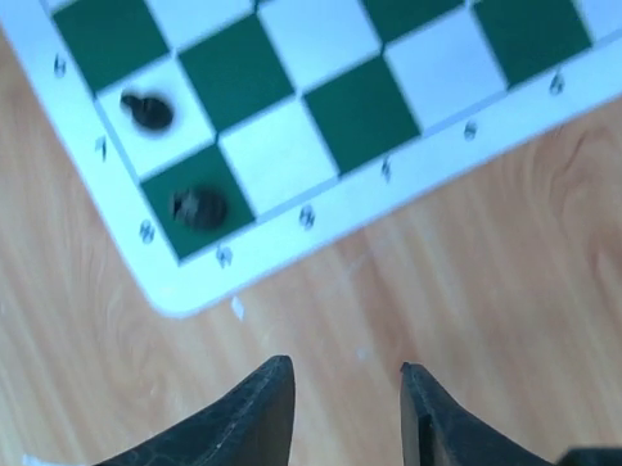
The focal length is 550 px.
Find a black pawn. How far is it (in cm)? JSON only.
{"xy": [151, 112], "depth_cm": 21.7}
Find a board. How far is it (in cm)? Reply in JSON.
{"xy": [339, 99], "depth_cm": 21.7}
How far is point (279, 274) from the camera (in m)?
0.225
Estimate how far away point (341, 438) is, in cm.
23.1
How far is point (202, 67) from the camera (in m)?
0.217
